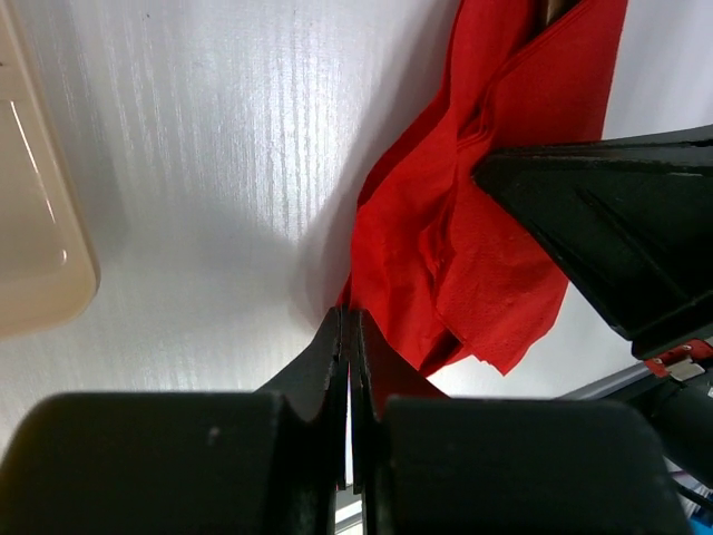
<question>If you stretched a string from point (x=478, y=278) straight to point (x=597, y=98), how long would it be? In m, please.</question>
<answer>0.083 m.</answer>
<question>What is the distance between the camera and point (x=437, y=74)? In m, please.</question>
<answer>0.147 m.</answer>
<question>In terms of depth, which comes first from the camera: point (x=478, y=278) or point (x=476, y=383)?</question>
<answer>Point (x=478, y=278).</answer>
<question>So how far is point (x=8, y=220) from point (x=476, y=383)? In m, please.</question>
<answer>0.213 m.</answer>
